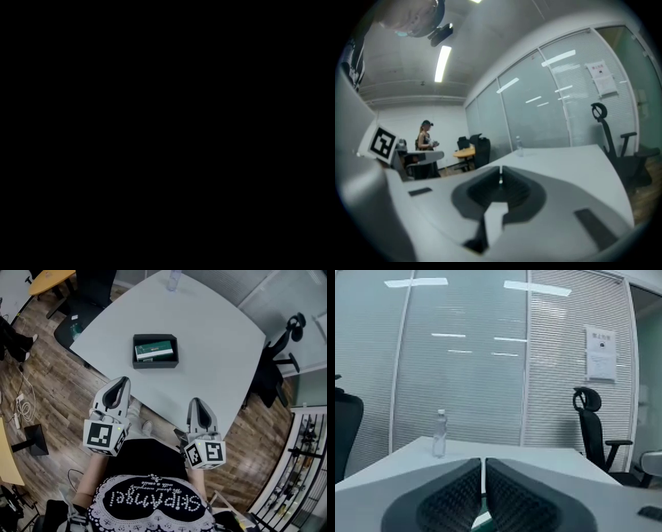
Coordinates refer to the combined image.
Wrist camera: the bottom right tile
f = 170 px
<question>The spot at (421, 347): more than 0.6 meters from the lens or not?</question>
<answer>Yes</answer>
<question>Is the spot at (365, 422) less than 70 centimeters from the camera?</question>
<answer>No</answer>
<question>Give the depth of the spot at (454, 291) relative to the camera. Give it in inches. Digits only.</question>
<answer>50.2</answer>
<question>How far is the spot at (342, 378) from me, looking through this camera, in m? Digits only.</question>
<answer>1.237</answer>
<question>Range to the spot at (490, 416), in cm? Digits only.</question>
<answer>135.2</answer>
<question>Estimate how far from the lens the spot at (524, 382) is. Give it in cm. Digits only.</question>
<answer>135.4</answer>
